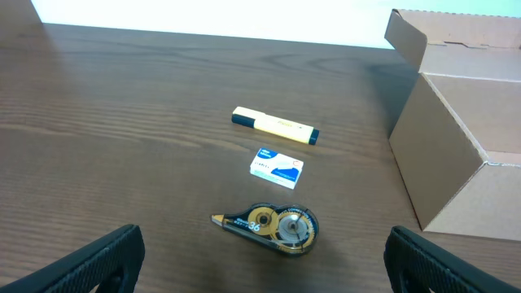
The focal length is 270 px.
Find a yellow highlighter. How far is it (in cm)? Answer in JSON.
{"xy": [247, 117], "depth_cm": 35.0}
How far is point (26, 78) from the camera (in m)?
0.425
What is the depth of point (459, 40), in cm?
38.0
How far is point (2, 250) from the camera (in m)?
0.225
